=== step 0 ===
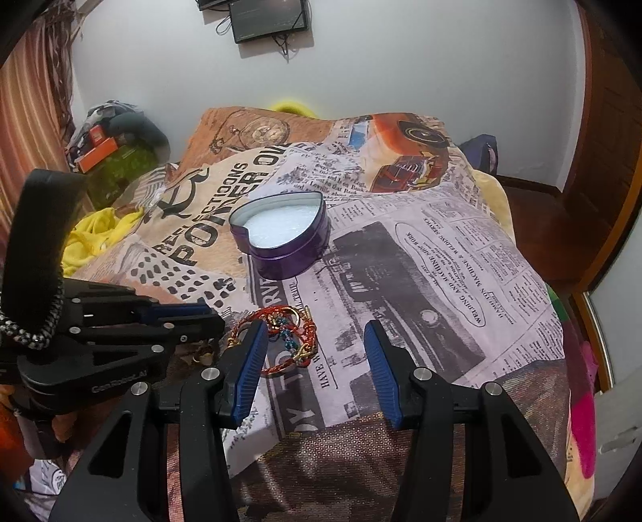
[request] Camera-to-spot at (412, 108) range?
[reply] 112 centimetres.
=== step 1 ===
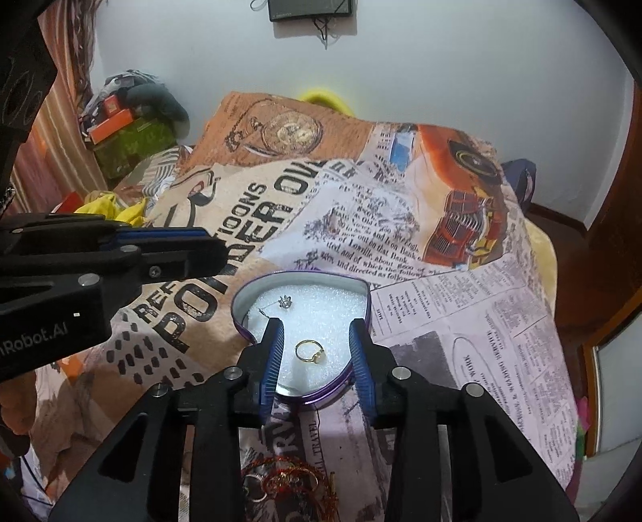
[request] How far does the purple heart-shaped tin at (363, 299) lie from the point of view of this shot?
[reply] 17 centimetres.
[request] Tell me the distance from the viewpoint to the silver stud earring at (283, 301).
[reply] 18 centimetres.
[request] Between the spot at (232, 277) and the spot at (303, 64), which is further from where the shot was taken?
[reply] The spot at (303, 64).
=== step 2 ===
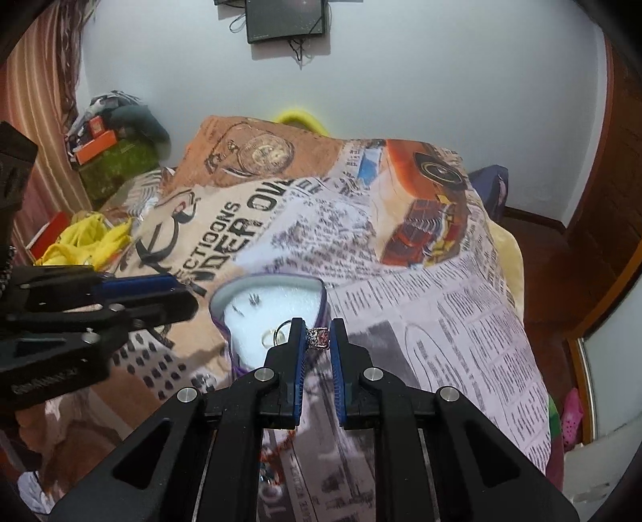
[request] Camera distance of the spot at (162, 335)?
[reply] 21 centimetres.
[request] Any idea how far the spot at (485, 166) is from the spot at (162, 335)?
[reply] 167 centimetres.
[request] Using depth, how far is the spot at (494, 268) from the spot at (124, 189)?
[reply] 136 centimetres.
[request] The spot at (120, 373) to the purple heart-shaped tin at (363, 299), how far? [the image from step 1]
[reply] 20 centimetres.
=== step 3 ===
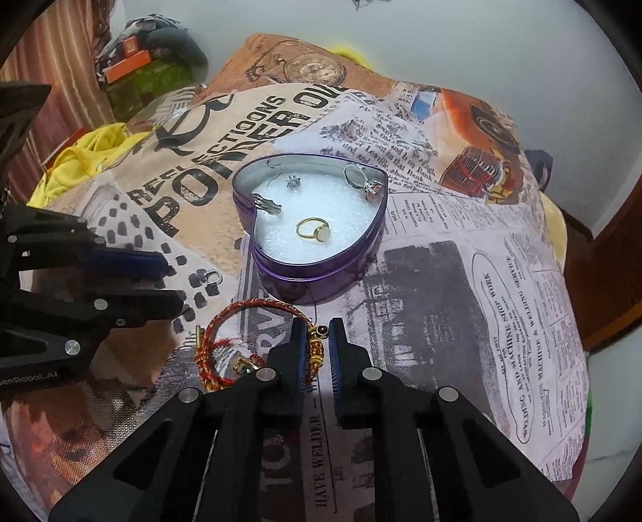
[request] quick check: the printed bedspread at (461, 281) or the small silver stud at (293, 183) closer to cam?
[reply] The printed bedspread.
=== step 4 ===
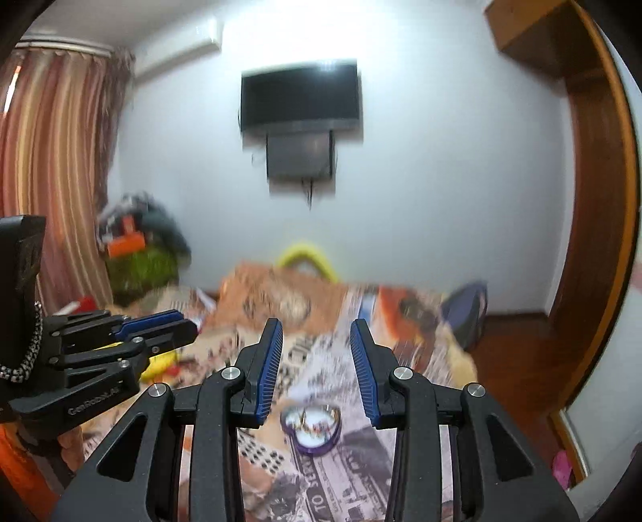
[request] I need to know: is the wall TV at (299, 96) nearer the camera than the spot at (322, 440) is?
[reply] No.
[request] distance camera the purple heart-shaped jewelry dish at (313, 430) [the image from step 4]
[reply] 34 centimetres.
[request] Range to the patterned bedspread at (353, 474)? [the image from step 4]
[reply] 26 centimetres.
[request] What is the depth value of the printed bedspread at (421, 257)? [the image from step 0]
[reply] 21 centimetres.
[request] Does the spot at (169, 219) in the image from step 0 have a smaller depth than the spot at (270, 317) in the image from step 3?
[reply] No.
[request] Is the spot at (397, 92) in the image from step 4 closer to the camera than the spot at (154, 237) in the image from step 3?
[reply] No.
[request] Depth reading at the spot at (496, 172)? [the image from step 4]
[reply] 121 centimetres.
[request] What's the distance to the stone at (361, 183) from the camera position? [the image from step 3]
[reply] 16 centimetres.
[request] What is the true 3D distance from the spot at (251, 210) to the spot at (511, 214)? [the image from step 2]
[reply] 184 centimetres.
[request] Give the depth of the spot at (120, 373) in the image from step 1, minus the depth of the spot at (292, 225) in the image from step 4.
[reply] -144 centimetres.
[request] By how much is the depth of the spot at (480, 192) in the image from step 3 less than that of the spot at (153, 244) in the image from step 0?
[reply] 3 centimetres.
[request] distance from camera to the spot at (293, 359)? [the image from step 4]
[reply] 52 centimetres.
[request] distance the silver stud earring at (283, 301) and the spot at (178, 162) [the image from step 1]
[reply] 93 centimetres.
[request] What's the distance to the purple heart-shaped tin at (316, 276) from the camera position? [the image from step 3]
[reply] 12 centimetres.
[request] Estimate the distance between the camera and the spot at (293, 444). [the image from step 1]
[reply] 13 centimetres.
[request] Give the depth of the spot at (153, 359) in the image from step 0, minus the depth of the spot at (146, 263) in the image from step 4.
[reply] -134 centimetres.
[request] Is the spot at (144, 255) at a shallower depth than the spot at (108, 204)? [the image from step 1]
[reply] Yes.
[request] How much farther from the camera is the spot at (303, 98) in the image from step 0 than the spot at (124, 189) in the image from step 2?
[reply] 28 centimetres.
